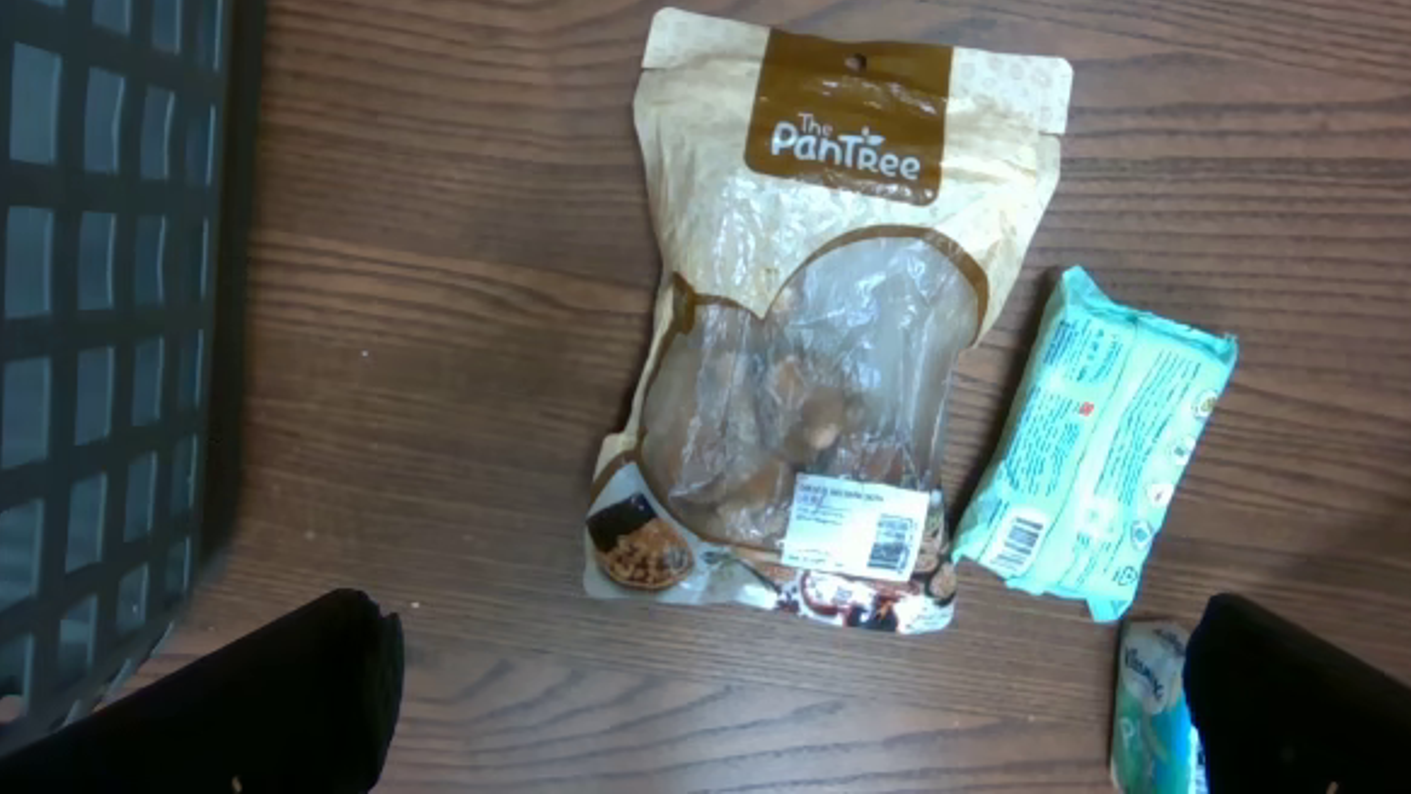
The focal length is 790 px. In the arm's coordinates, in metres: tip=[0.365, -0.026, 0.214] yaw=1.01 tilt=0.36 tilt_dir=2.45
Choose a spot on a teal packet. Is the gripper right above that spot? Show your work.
Teal packet: at (1129, 371)
Where the gripper would land: (740, 397)
Offset right in the image: about 0.145 m
Offset up in the image: about 0.010 m
Image right, in the arm's axes = (cos(yaw), sin(yaw)) = (cos(1.01), sin(1.01)) = (0.532, 0.847)
Image up, in the arm's axes = (-sin(yaw), cos(yaw)) = (-0.847, 0.532)
Move = offset right * image right + offset up * image up = 0.145 * (0.532, 0.847) + 0.010 * (-0.847, 0.532) = (0.069, 0.128) m
Target = tip + move = (0.365, -0.026) + (0.069, 0.128) = (0.434, 0.102) m
Length of the move = sqrt(0.069^2 + 0.128^2) = 0.145 m
Lined up (within 0.02 m)? 0.145 >= 0.02, so no
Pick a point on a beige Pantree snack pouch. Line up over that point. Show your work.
Beige Pantree snack pouch: at (853, 160)
Where the gripper would land: (740, 397)
Offset right in the image: about 0.040 m
Offset up in the image: about 0.085 m
Image right, in the arm's axes = (cos(yaw), sin(yaw)) = (cos(1.01), sin(1.01)) = (0.532, 0.847)
Image up, in the arm's axes = (-sin(yaw), cos(yaw)) = (-0.847, 0.532)
Move = offset right * image right + offset up * image up = 0.040 * (0.532, 0.847) + 0.085 * (-0.847, 0.532) = (-0.051, 0.079) m
Target = tip + move = (0.365, -0.026) + (-0.051, 0.079) = (0.314, 0.053) m
Length of the move = sqrt((-0.051)^2 + 0.079^2) = 0.094 m
Already lined up (within 0.02 m)? 0.094 >= 0.02, so no
